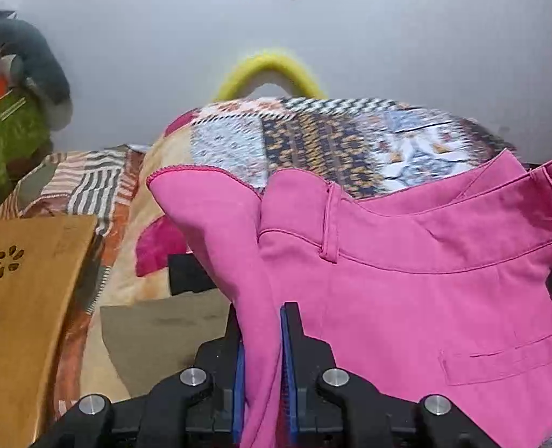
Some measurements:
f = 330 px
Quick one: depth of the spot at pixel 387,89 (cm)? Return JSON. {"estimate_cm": 130.4}
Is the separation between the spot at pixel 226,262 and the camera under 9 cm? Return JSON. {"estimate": false}
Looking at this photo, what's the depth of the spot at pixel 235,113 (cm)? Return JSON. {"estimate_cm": 57.7}
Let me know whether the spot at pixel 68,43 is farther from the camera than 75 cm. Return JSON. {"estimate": true}
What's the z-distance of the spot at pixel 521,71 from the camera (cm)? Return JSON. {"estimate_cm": 122.4}
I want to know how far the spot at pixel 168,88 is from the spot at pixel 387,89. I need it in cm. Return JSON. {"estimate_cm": 92.8}
